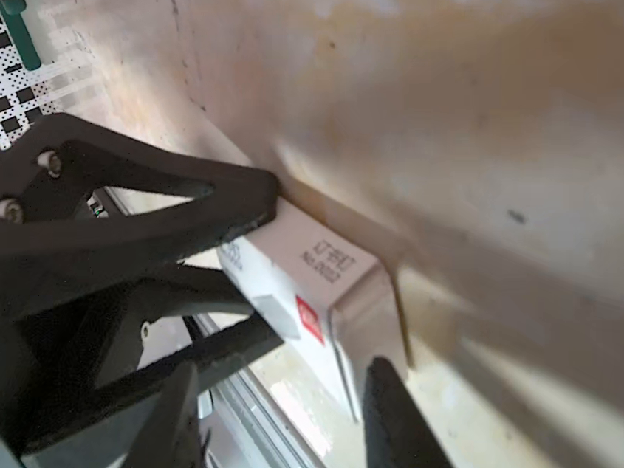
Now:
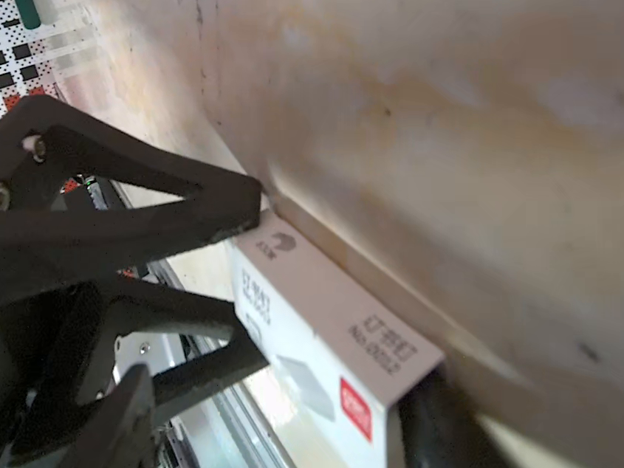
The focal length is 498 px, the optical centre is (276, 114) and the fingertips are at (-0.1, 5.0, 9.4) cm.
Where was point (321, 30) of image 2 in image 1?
out of view
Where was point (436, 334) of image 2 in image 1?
[394, 253]
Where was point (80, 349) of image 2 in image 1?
[100, 335]
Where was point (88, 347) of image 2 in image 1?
[109, 333]
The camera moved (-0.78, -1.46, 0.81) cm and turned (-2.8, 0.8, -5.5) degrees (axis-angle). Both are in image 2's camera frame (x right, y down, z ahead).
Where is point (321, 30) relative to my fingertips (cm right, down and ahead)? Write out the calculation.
In image 1: out of view, so can't triangulate
Estimated depth ~ 8.8 cm
Right of the camera = (x - centre x) * depth / focal length = (321 - 276) * 8.8 / 498 = 0.8 cm
Down from the camera = (y - centre y) * depth / focal length = (30 - 114) * 8.8 / 498 = -1.5 cm
From the fingertips = (right, down, depth) - fingertips = (0.8, -1.5, 8.8) - (-0.1, 5.0, 9.4) = (0.9, -6.5, -0.6) cm
Between the fingers? no
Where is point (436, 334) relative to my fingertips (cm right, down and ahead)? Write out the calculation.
In image 1: (394, 253)
Lens distortion: small
With the camera's turn undone = (394, 253) rotated by (2.8, -0.8, 5.5) degrees = (373, 237)
Disparity in y = 237 - 334 = -97 px
Pixels from centre = 237 - 114 = 123 px
Depth = (focal length * move down - pixels from centre * move ahead) / disparity = (498 * (-1.46) - 123 * 0.81) / (-97) = (-727.08 - 99.63) / (-97) = -826.71 / (-97) = 8.5 cm
Right of the camera ~ 2.8 cm
Down from the camera ~ 3.5 cm
From the fingertips = (right, down, depth) - fingertips = (2.8, 3.5, 8.5) - (-0.1, 5.0, 9.4) = (2.9, -1.5, -0.9) cm
Between the fingers? maybe
